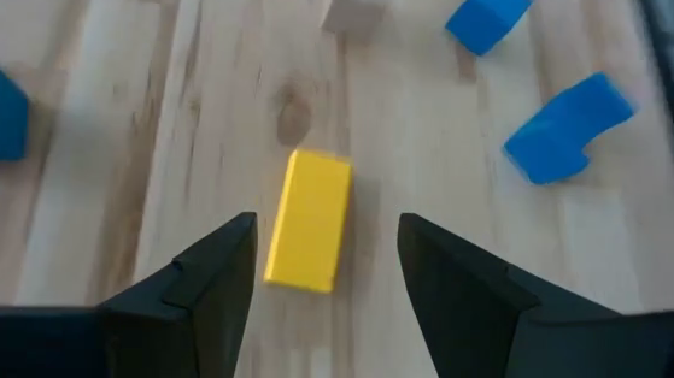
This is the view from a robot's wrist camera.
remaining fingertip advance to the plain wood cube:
121 mm.
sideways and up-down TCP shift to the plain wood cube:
Right: 21 mm; up: 65 mm.
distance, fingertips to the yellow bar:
63 mm.
